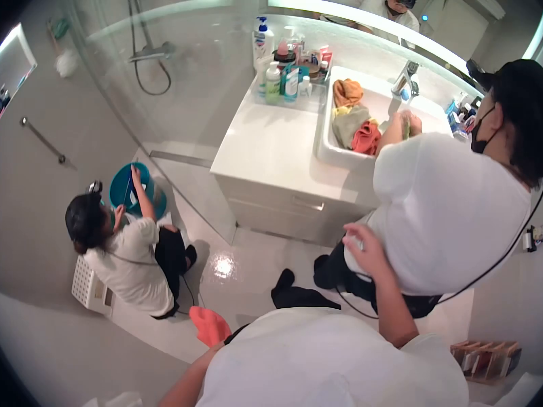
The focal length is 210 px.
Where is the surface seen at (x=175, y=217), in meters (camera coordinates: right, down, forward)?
(-0.710, 0.108, 1.429)

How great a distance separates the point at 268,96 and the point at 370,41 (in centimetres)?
49.1

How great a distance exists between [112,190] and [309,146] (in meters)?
1.297

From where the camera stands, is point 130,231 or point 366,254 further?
point 130,231

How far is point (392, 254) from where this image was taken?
35.8cm

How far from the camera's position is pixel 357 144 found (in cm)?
60.0

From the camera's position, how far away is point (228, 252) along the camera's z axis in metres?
1.305

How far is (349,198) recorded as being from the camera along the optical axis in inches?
23.10

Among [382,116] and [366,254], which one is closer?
[366,254]

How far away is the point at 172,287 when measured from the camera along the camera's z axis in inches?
38.90

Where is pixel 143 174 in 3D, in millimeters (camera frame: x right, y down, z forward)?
(-796, -168, 1113)

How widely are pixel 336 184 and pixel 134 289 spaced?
3.183ft

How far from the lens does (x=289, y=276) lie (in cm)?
122.5

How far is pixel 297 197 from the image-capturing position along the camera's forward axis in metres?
0.632

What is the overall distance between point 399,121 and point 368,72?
1.172 ft

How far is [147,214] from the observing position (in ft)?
3.243

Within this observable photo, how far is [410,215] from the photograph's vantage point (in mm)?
278

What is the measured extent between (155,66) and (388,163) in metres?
1.214

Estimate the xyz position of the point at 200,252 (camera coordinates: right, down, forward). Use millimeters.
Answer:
(-477, 331, 1317)

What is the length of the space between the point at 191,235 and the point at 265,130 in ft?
3.270
